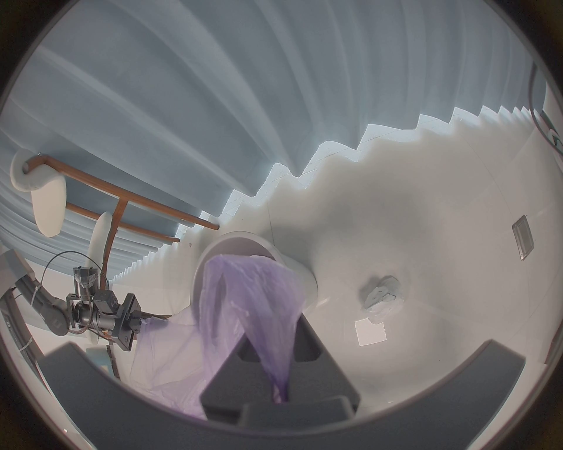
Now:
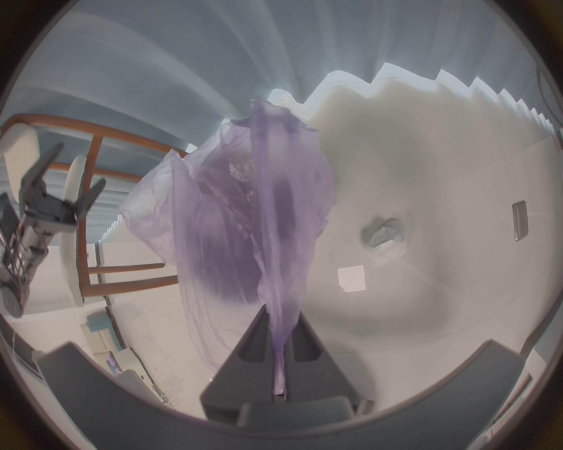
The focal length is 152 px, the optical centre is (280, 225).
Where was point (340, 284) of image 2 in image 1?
[342, 343]
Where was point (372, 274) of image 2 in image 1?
[373, 331]
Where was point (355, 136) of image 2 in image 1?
[347, 202]
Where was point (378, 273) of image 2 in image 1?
[379, 330]
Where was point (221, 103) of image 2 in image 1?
[229, 180]
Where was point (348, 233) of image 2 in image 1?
[347, 294]
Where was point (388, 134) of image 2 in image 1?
[377, 195]
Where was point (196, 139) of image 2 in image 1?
[209, 207]
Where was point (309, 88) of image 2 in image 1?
[302, 162]
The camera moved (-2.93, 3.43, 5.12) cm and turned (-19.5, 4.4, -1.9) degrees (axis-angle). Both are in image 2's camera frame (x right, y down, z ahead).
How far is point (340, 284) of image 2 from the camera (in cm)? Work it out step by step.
In image 1: (342, 343)
Lens distortion: too large to triangulate
Depth ~ 36.3 cm
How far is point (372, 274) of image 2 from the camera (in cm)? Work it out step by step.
In image 1: (373, 331)
Lens distortion: too large to triangulate
Depth ~ 33.4 cm
